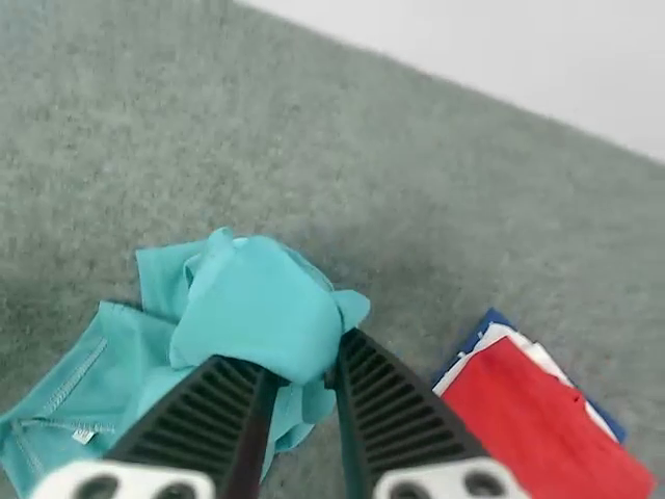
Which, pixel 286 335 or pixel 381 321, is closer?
pixel 286 335

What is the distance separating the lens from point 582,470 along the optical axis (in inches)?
12.89

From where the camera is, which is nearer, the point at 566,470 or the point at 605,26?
the point at 566,470

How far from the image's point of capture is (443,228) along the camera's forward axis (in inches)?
17.09

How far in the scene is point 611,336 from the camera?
0.448 m

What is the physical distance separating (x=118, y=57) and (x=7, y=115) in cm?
9.8

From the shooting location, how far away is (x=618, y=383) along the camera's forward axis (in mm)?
432

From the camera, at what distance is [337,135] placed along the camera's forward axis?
434mm

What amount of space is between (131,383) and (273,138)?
8.91 inches

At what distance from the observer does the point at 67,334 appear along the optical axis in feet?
1.039

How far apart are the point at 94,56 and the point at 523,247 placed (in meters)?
0.417

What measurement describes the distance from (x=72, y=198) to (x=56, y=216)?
0.018 meters

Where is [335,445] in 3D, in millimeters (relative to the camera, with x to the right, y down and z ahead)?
(-7, 143, 344)

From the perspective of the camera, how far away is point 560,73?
0.458 m

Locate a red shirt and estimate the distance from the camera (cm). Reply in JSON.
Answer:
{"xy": [541, 417], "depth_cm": 33.6}

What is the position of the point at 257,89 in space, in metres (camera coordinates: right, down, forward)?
(-0.079, -0.145, 0.426)

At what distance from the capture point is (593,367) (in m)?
0.430

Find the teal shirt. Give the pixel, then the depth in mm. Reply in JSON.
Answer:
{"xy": [260, 301], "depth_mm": 119}

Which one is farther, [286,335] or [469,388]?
[469,388]
